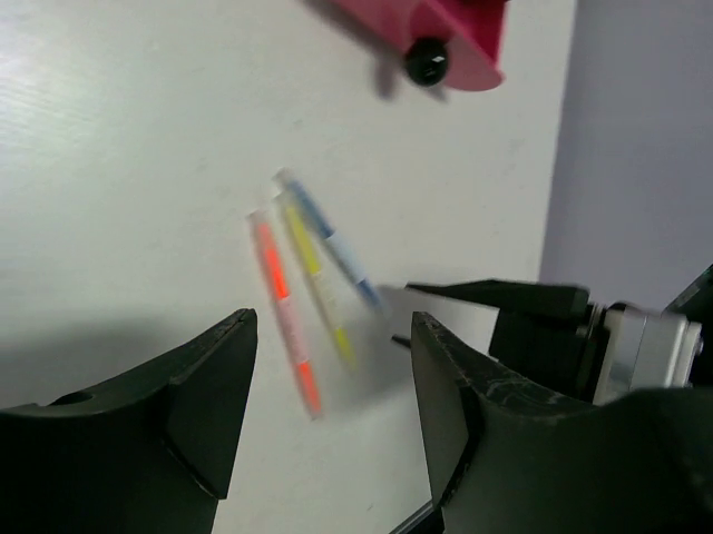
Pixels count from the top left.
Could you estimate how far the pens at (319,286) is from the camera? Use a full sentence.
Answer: The distance from the camera to the pens at (319,286) comes out to 11.4 inches.
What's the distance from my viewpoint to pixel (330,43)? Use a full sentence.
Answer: Pixel (330,43) appears at a camera distance of 10.5 inches.
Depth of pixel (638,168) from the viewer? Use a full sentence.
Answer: Pixel (638,168) lies at roughly 24.6 inches from the camera.
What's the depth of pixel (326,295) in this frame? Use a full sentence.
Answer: The photo places pixel (326,295) at a depth of 11.7 inches.
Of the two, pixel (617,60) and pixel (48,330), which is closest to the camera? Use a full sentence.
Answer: Depth-wise, of pixel (617,60) and pixel (48,330), the nearer is pixel (48,330).
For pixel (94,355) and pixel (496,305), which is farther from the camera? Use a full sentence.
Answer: Of pixel (94,355) and pixel (496,305), the more remote from the camera is pixel (496,305).
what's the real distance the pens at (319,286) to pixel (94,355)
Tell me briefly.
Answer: Straight-line distance, the pens at (319,286) to pixel (94,355): 5.5 inches.
